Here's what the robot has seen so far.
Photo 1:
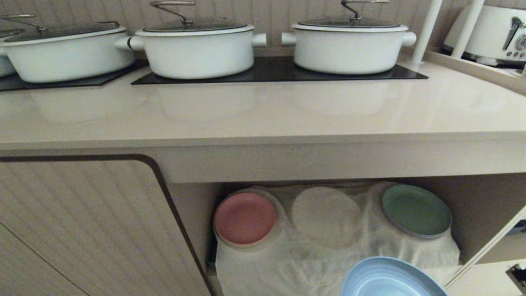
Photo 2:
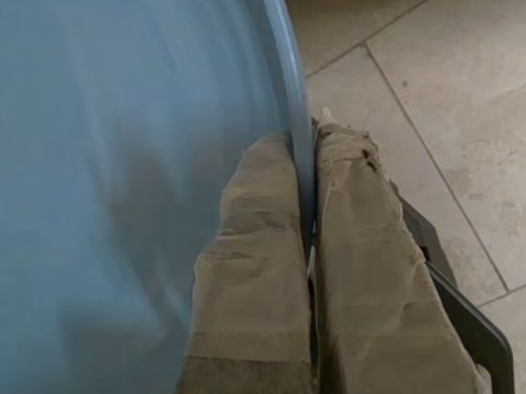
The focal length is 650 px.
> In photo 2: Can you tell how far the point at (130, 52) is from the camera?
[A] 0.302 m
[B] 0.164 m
B
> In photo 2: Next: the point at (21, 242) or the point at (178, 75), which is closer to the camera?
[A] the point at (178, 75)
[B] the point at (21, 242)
A
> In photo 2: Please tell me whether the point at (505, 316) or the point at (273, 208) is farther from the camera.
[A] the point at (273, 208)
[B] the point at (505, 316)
B
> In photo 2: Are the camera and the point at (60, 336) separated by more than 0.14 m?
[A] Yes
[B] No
A
